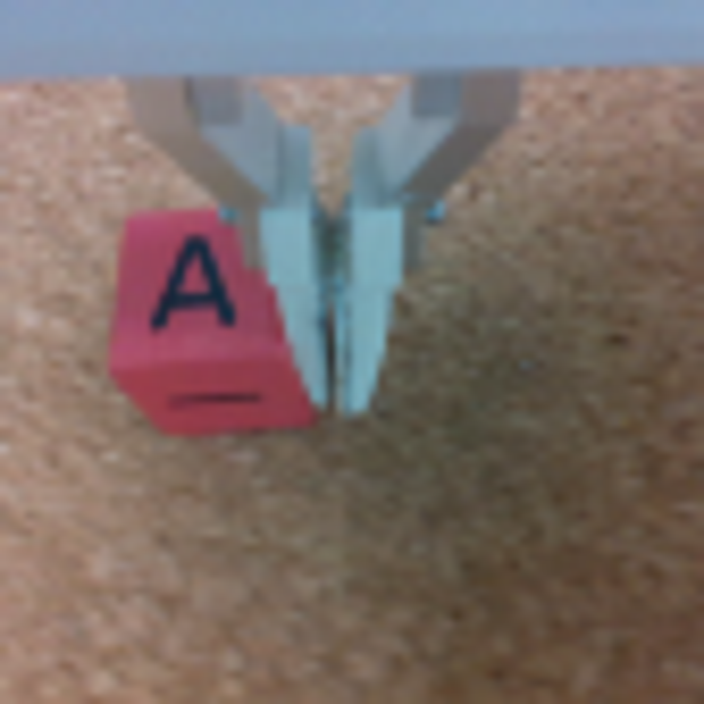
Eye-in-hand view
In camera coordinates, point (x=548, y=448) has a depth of eighteen centimetres.
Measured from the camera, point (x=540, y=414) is nineteen centimetres away.
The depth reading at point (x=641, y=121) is twenty-two centimetres.
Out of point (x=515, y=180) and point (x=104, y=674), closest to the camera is point (x=104, y=674).
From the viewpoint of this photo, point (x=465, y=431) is nineteen centimetres away.
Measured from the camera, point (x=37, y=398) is twenty centimetres away.
